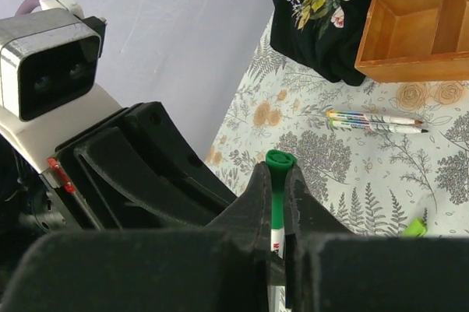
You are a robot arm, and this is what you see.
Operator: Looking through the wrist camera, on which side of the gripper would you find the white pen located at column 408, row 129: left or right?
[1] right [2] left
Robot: [1]
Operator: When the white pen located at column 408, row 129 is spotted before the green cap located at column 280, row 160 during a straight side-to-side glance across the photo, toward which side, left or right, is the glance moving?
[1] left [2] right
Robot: [1]
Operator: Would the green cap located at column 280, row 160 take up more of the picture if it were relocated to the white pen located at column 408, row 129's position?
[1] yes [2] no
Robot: [2]
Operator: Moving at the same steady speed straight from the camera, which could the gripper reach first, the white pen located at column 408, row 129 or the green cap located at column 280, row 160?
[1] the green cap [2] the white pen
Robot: [1]
